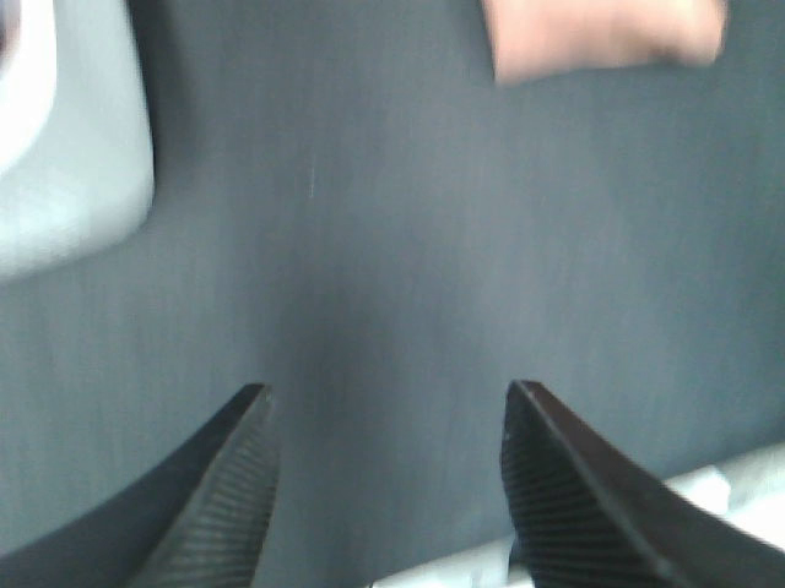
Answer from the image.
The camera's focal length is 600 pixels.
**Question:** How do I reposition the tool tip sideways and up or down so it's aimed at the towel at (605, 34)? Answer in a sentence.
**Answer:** Shift it 166mm to the right and 73mm up.

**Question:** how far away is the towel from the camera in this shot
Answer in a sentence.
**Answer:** I'd estimate 455mm.

